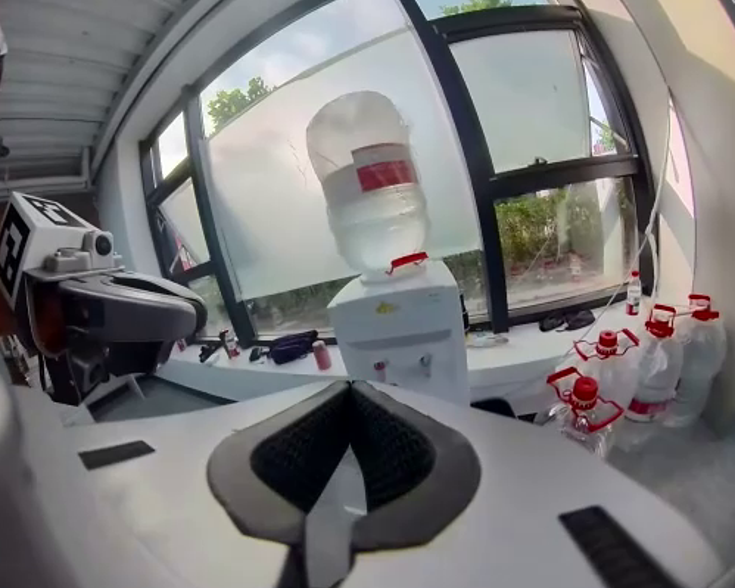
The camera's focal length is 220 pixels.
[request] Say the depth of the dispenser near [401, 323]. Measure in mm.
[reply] ~505 mm.
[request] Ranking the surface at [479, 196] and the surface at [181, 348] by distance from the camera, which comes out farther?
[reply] The surface at [181, 348].
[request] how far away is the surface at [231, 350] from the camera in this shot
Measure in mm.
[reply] ~1431 mm.
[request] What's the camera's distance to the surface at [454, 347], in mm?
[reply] ~504 mm.
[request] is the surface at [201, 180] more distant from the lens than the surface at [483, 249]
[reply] Yep.
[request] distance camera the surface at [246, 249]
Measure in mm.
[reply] ~1416 mm.
